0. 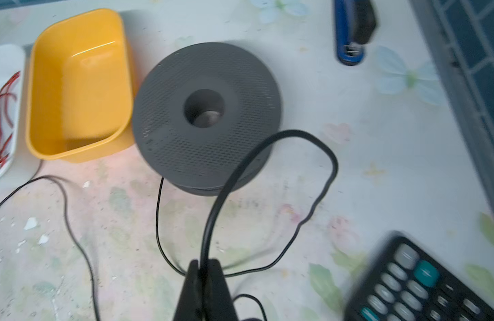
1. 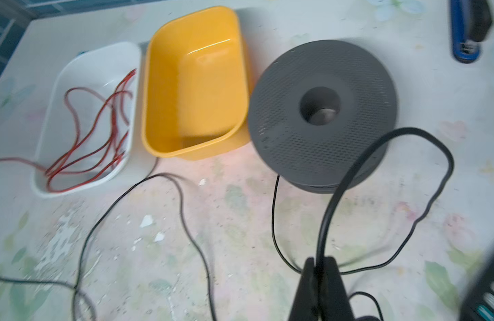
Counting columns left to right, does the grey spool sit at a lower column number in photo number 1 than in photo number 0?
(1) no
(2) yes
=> (1) no
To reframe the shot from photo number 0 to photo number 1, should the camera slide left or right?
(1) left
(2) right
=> (1) left
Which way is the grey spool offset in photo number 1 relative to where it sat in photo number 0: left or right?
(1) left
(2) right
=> (2) right
